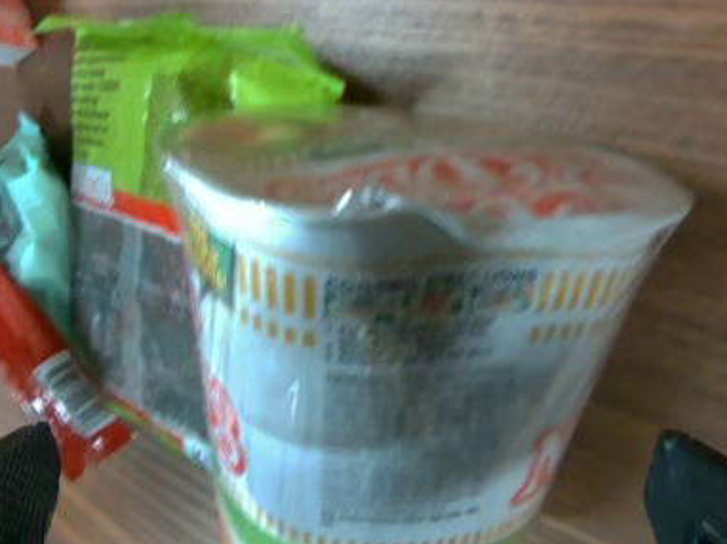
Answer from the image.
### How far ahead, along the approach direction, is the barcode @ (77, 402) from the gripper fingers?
10.7 centimetres

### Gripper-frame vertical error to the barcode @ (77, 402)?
down: 8.0 centimetres

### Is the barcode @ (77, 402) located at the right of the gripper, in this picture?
no

